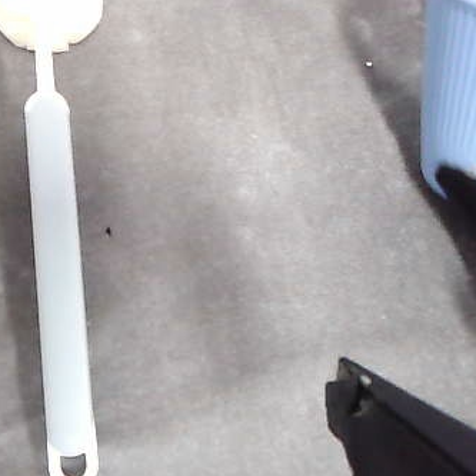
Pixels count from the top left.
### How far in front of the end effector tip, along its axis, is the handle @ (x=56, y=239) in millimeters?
138

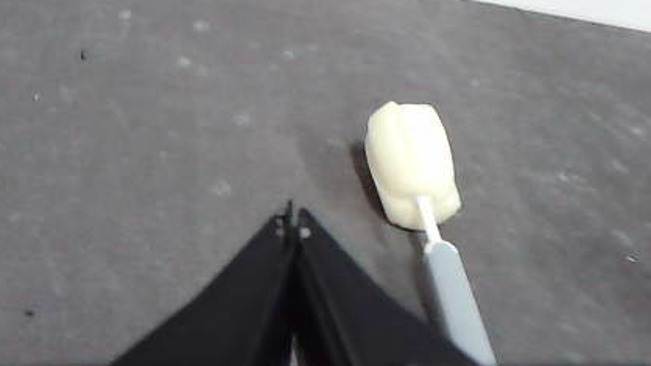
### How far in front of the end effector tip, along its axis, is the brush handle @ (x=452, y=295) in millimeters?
195

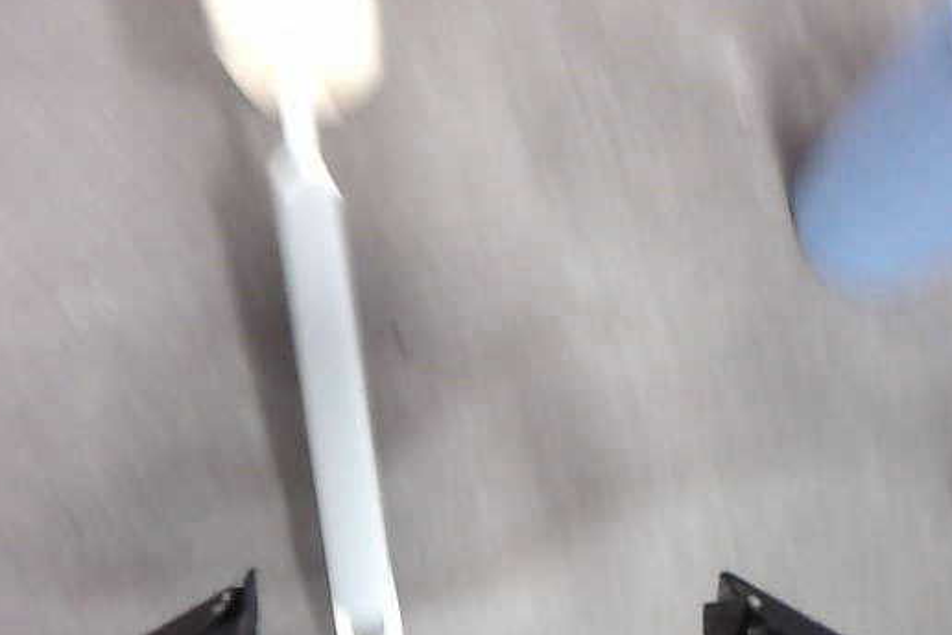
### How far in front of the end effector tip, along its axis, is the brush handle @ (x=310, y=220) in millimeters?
159

